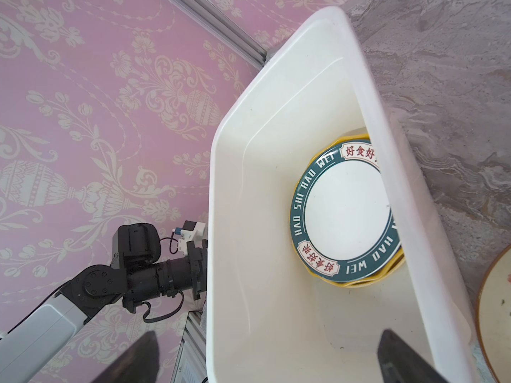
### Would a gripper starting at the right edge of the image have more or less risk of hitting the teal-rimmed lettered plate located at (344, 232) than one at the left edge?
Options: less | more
more

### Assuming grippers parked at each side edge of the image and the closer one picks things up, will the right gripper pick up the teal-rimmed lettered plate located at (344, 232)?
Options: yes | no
yes

